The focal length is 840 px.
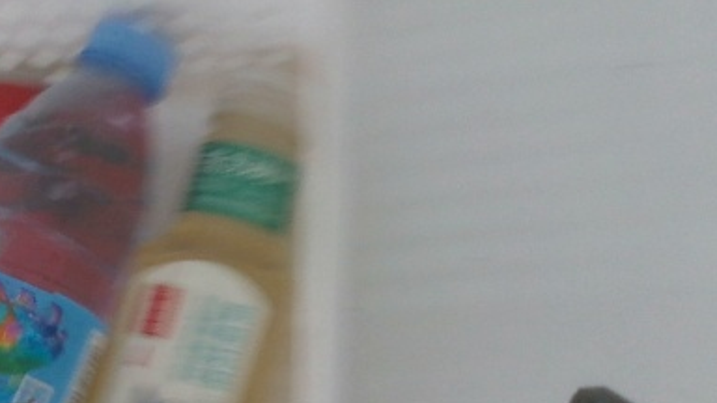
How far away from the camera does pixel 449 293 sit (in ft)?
1.127

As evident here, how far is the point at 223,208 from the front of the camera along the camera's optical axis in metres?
0.274

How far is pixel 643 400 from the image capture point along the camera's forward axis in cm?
32.6

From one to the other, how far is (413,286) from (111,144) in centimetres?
14.0

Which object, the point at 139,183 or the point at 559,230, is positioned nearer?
the point at 139,183

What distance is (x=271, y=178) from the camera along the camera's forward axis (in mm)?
280

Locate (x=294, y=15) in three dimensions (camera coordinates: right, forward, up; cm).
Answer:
(-2.4, 31.4, 6.8)

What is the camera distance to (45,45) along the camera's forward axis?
1.055ft

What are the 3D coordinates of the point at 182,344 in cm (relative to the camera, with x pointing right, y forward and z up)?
(-5.4, 25.2, -4.4)

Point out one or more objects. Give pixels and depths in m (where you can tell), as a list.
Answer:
- yellowish tea bottle (189, 375): 0.250 m
- clear water bottle (38, 243)

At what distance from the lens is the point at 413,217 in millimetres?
353

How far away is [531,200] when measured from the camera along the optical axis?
35.1 centimetres

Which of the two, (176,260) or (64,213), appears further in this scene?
(176,260)

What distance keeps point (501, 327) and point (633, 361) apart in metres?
0.050

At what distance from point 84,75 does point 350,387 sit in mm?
157

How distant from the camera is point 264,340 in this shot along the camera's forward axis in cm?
26.2

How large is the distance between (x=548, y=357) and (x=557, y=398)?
0.052 ft

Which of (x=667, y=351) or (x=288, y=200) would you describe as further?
(x=667, y=351)
